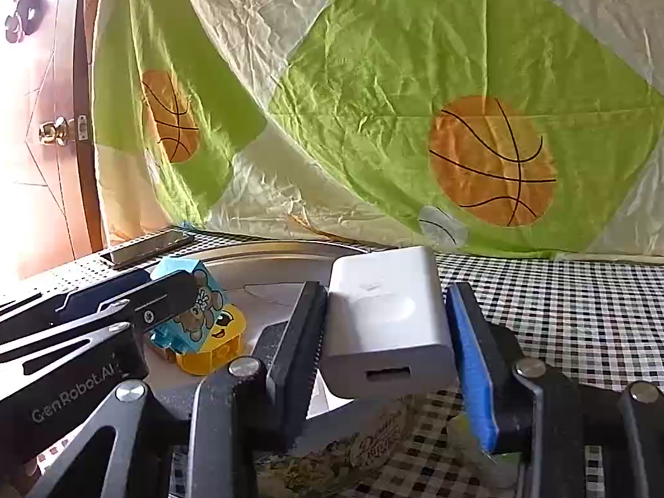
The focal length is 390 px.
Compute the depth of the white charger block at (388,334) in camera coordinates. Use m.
0.101
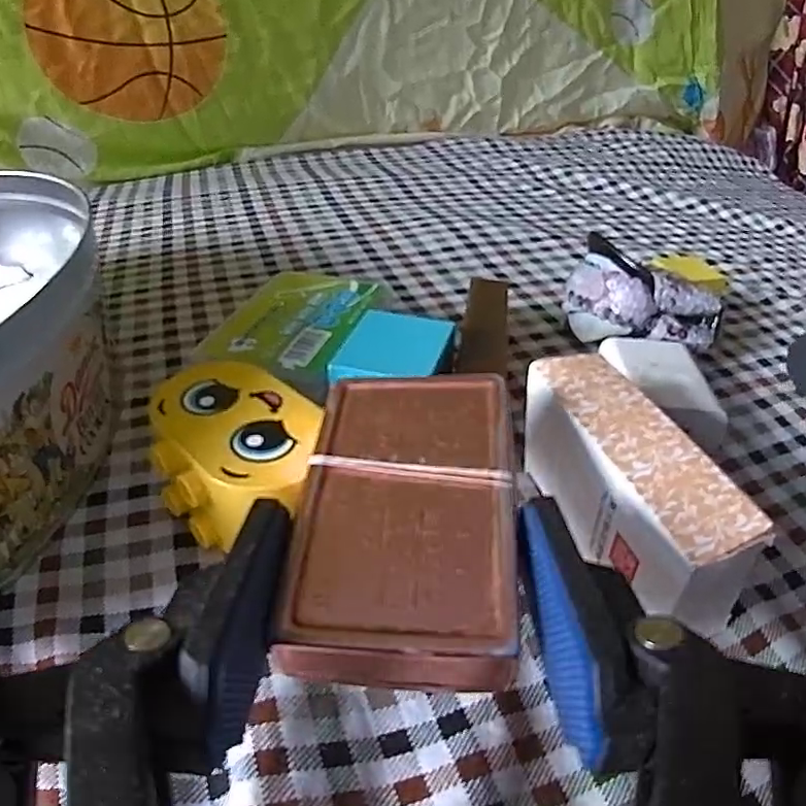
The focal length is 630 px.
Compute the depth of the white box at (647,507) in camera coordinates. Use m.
0.127
